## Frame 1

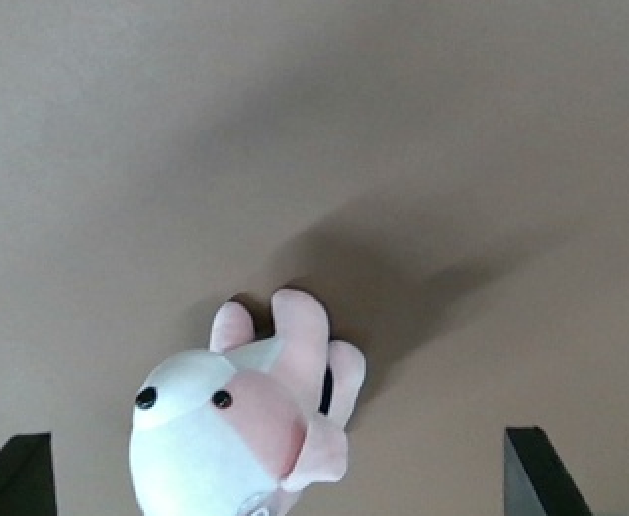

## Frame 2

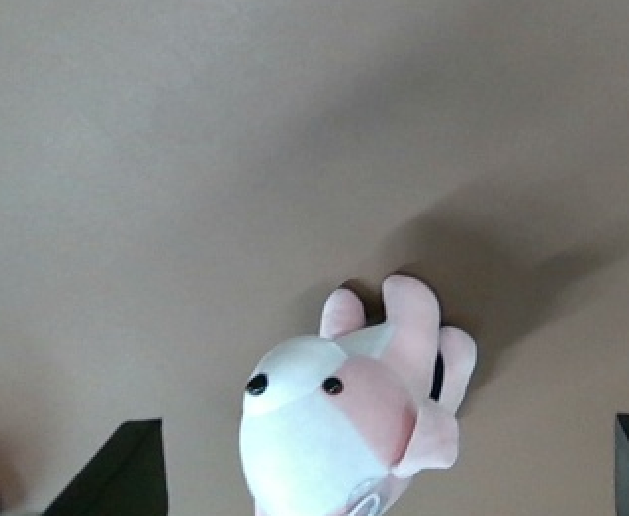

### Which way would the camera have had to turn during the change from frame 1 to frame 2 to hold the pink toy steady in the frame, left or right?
Right

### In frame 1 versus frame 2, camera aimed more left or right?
Right

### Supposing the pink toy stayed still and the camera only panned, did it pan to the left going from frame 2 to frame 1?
No

